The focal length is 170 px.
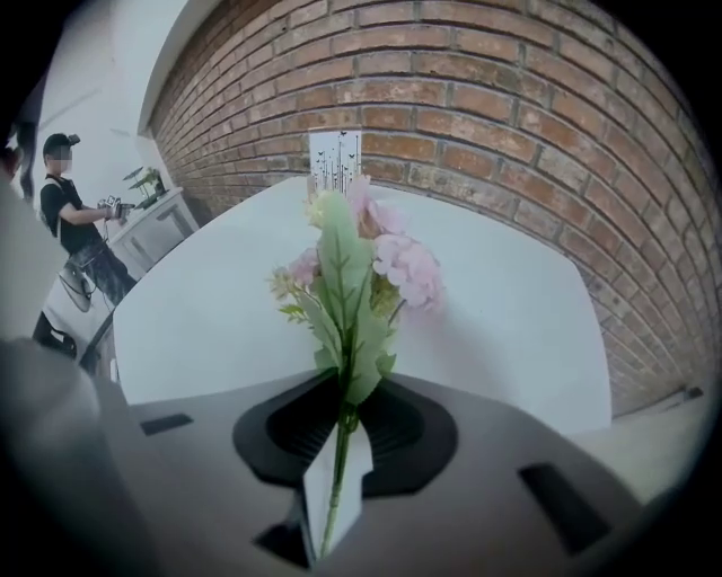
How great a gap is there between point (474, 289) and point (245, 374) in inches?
10.40

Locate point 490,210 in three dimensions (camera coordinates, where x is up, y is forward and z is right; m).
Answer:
(0.163, 0.284, 0.282)

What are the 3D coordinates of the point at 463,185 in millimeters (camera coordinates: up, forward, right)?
(209, 282, 219)

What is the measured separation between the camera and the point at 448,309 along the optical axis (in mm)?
171

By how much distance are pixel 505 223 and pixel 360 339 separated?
0.407m

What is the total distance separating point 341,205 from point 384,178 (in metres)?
0.342

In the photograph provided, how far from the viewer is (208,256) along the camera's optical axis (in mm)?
234

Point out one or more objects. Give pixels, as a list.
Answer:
- blooms [395,260]
- person [68,214]

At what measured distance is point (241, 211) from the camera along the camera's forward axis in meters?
0.324

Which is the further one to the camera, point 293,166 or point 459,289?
point 293,166

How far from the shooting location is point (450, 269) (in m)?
0.206

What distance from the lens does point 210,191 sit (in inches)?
31.10

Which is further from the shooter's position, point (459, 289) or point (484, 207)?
point (484, 207)

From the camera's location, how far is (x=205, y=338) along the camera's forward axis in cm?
14.8

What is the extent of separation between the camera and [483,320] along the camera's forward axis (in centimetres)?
15.9

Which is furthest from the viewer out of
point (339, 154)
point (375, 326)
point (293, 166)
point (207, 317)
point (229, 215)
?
point (293, 166)

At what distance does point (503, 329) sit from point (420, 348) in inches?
4.08

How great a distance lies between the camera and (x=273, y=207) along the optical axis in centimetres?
32.1
